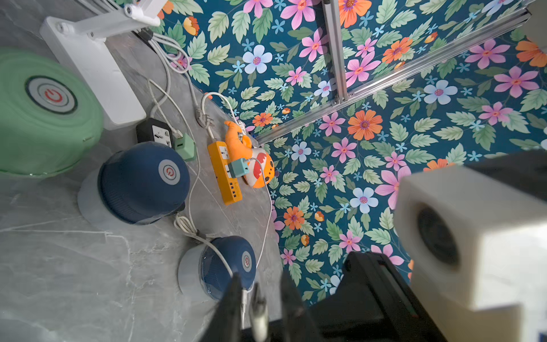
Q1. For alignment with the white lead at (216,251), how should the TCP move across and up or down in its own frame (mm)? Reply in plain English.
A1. To center the white lead at (216,251) on the tool axis, the gripper moves 72 mm left and 140 mm down.

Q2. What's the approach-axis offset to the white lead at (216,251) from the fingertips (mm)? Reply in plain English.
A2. Ignoring sideways offset, the white lead at (216,251) is ahead of the fingertips along the approach axis by 144 mm.

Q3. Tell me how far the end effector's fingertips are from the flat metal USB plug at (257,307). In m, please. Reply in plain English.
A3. Distance from the claw tips to the flat metal USB plug at (257,307) is estimated at 0.011 m.

